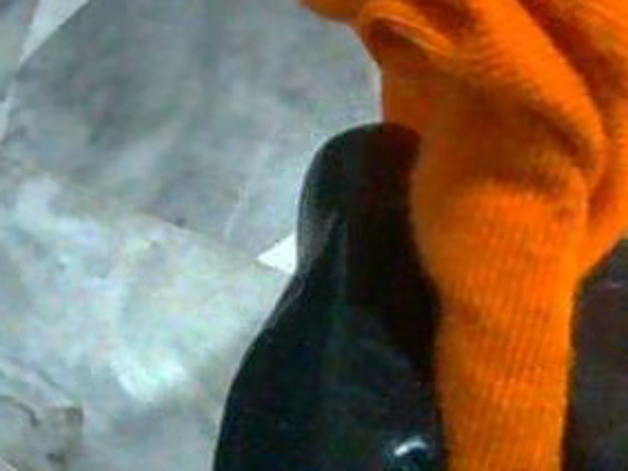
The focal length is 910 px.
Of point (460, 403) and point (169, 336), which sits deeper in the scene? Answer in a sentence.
I think point (169, 336).

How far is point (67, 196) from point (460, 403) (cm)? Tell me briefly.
Estimated: 103.3 cm.

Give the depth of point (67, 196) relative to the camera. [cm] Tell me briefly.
Estimated at 104.9 cm.

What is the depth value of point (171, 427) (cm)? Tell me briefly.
Roughly 93.7 cm from the viewpoint.

